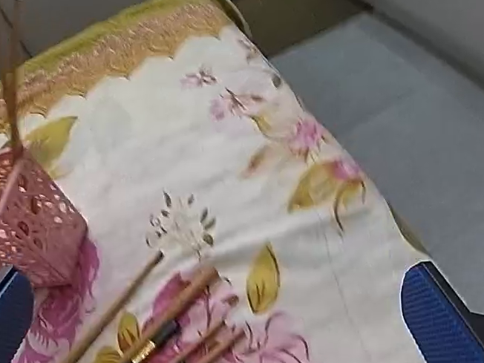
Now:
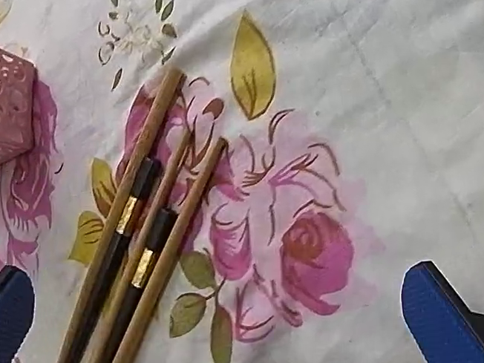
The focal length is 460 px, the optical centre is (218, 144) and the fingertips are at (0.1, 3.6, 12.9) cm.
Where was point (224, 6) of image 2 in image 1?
[253, 233]
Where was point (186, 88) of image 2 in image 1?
[213, 282]
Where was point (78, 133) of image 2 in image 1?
[115, 289]
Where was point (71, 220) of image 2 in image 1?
[92, 350]
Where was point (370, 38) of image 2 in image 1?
[347, 276]
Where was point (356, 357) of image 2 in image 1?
out of view
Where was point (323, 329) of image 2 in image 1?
out of view
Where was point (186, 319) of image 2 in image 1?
out of view
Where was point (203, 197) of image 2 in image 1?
[213, 360]
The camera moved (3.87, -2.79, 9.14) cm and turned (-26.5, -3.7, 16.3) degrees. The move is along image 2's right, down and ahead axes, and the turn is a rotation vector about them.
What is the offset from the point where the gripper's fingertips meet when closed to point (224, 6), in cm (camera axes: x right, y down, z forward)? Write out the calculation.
In image 1: (253, 233)
Lens distortion: small
With the camera's turn undone = (253, 233) rotated by (26.5, 3.7, -16.3) degrees = (278, 0)
Parallax in x = 278 - 224 = 54 px
Pixels from centre = 278 - 218 = 60 px
Depth = (focal length * move right - pixels from centre * move ahead) / parallax = (460 * 3.87 - 60 * 9.14) / 54 = (1780.2 - 548.4) / 54 = 1231.8 / 54 = 22.8 cm
Right of the camera ~ 0.3 cm
Down from the camera ~ -7.1 cm
From the fingertips = (right, down, depth) - fingertips = (0.3, -7.1, 22.8) - (0.1, 3.6, 12.9) = (0.2, -10.7, 9.9) cm
Would closing now pinch that exact spot? no
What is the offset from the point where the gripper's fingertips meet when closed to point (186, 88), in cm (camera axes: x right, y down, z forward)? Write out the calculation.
In image 1: (213, 282)
Lens distortion: small
With the camera's turn undone = (213, 282) rotated by (26.5, 3.7, -16.3) degrees = (250, 59)
Parallax in x = 250 - 186 = 64 px
Pixels from centre = 250 - 218 = 32 px
Depth = (focal length * move right - pixels from centre * move ahead) / parallax = (460 * 3.87 - 32 * 9.14) / 64 = (1780.2 - 292.48) / 64 = 1487.72 / 64 = 23.2 cm
Right of the camera = (x - centre x) * depth / focal length = (186 - 218) * 23.2 / 460 = -1.6 cm
Down from the camera = (y - centre y) * depth / focal length = (88 - 144) * 23.2 / 460 = -2.8 cm
From the fingertips = (right, down, depth) - fingertips = (-1.6, -2.8, 23.2) - (0.1, 3.6, 12.9) = (-1.7, -6.4, 10.3) cm
Would closing now pinch that exact spot? no
